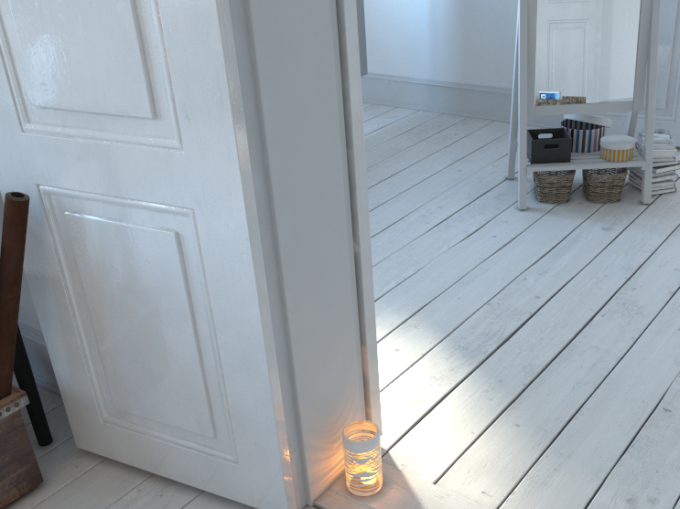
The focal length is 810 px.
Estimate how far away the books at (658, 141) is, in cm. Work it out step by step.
Edge pixels: (637, 141), (674, 142)
Actual size ≈ 16.0 cm
Size in pixels = √((674 − 637)² + (142 − 141)²) = 37 px
Depth = focal length × actual size ÷ size in pixels = 810 × 16.0 ÷ 37 = 350.3 cm
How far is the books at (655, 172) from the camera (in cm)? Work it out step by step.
Edge pixels: (629, 171), (678, 168)
Actual size ≈ 21.6 cm
Size in pixels = √((678 − 629)² + (171 − 168)²) = 49 px
Depth = focal length × actual size ÷ size in pixels = 810 × 21.6 ÷ 49 = 357.1 cm
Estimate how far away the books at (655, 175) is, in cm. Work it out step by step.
Edge pixels: (628, 177), (678, 175)
Actual size ≈ 21.6 cm
Size in pixels = √((678 − 628)² + (177 − 175)²) = 50 px
Depth = focal length × actual size ÷ size in pixels = 810 × 21.6 ÷ 50 = 349.9 cm
